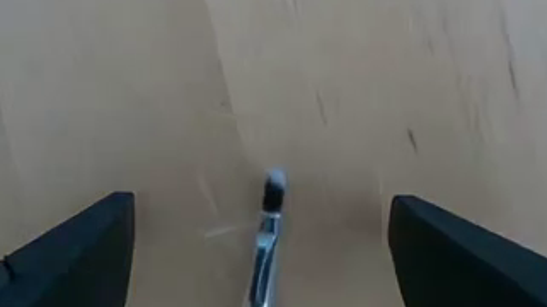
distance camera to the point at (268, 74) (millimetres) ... 113
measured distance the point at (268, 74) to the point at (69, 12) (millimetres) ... 43
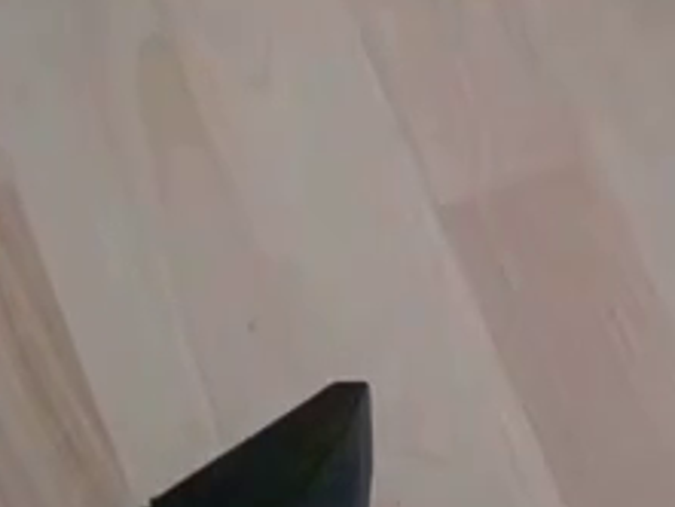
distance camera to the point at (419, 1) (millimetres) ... 271
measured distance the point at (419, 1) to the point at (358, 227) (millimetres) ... 66
